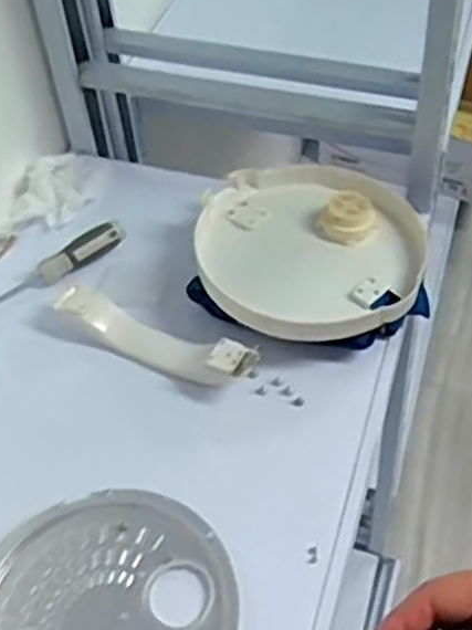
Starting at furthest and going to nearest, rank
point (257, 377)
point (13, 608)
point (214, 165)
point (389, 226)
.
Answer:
point (214, 165)
point (389, 226)
point (257, 377)
point (13, 608)

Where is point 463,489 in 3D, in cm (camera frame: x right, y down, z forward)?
(46.5, 35.3, 173.9)

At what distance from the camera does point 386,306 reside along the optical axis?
2.330ft

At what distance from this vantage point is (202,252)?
0.768m

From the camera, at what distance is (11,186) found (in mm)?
875

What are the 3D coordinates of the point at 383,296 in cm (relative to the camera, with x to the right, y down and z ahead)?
(12.9, -1.6, 73.5)

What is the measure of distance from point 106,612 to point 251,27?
2.909 ft

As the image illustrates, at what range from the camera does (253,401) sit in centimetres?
72.1

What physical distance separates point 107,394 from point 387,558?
3.040ft

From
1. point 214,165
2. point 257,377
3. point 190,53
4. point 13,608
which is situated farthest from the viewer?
point 214,165

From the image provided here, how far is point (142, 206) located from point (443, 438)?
3.630ft

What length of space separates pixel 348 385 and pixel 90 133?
0.428 metres

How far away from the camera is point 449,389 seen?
6.104ft

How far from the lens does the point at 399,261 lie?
2.541 ft

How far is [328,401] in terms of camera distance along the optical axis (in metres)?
0.729

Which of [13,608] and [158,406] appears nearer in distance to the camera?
[13,608]

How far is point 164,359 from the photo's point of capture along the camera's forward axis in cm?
74.3

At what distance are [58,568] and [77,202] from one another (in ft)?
1.237

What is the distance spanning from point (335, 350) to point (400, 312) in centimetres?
6.6

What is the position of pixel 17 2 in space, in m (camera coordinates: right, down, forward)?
(-0.212, -0.301, 0.806)

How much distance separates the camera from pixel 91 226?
0.856 m

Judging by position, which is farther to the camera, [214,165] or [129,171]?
[214,165]

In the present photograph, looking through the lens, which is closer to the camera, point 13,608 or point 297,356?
point 13,608
